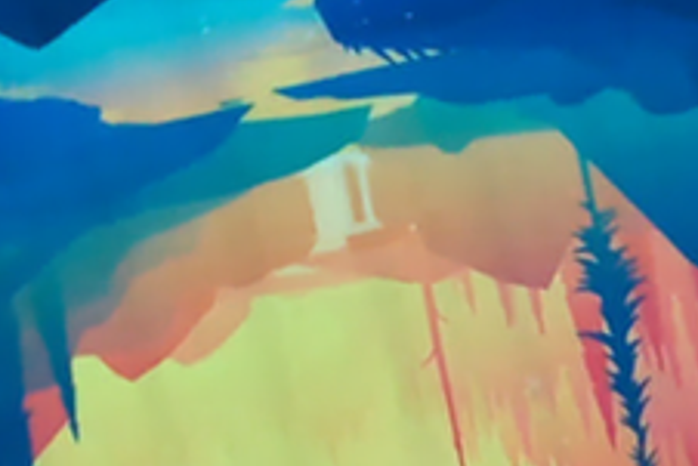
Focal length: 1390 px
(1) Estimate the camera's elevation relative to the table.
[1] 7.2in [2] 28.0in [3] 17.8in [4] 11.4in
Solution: 3
